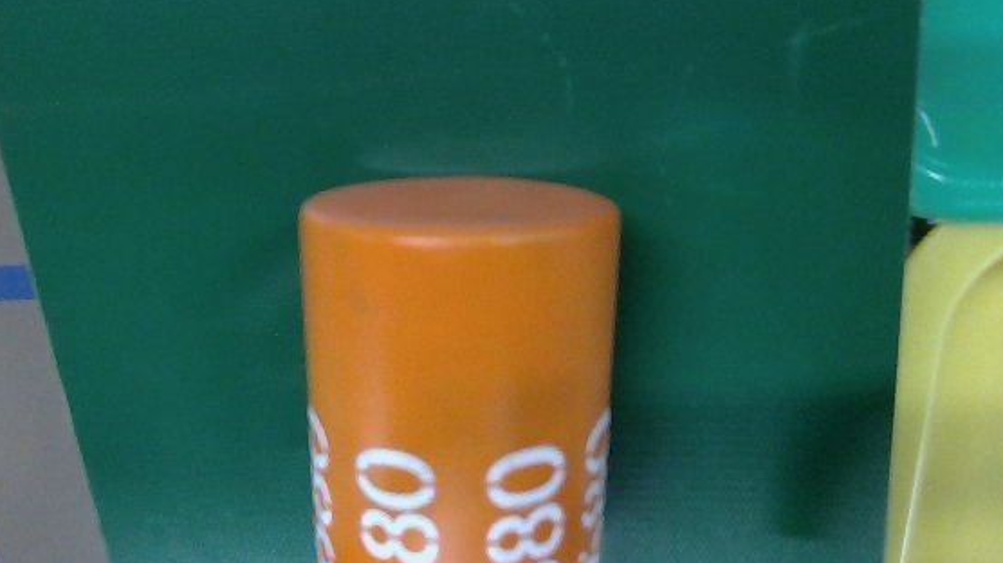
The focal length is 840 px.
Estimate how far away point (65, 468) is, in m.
0.249
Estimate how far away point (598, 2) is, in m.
0.127
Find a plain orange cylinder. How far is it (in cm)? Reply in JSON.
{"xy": [460, 293], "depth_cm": 10.7}
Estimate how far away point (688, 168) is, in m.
0.133
